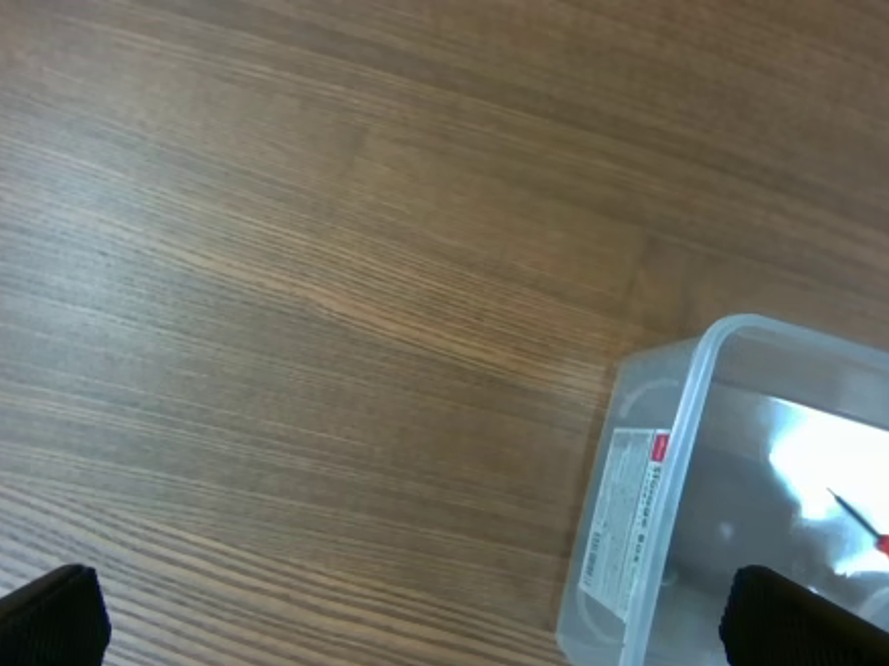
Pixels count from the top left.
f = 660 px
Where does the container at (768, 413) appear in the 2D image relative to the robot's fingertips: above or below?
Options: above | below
above
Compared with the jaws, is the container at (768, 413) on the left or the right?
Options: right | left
right
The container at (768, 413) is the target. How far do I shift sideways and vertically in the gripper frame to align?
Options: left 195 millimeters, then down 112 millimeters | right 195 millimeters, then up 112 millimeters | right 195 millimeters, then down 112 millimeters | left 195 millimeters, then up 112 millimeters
right 195 millimeters, then down 112 millimeters
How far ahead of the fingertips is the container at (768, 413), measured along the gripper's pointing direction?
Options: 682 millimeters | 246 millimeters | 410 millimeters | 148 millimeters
246 millimeters
